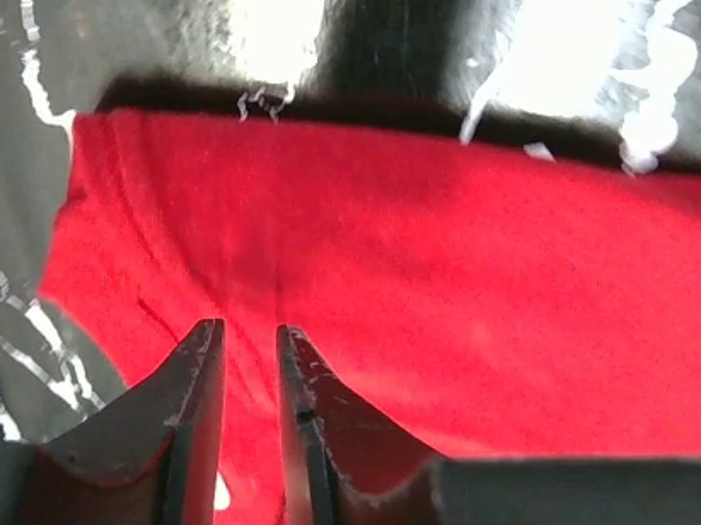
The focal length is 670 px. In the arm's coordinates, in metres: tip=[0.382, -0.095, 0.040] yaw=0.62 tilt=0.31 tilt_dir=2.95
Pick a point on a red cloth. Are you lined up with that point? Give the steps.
Red cloth: at (522, 305)
Going straight down, the gripper lands at: (273, 269)
Gap right in the image ≈ 0.059 m
Gap up in the image ≈ 0.006 m, ignoring height (the point only appears below the landing spot because of the viewpoint)
Image right, in the arm's axes = (cos(yaw), sin(yaw)) = (cos(0.62), sin(0.62)) = (0.814, 0.581)
Image up, in the arm's axes = (-sin(yaw), cos(yaw)) = (-0.581, 0.814)
Move = gap right × image right + gap up × image up = 0.059 × (0.814, 0.581) + 0.006 × (-0.581, 0.814) = (0.045, 0.039) m
Goal = tip + move = (0.382, -0.095) + (0.045, 0.039) = (0.427, -0.056) m
Distance to move = √(0.045² + 0.039²) = 0.060 m
Lined up (within 0.02 m)? 0.060 ≥ 0.02, so no
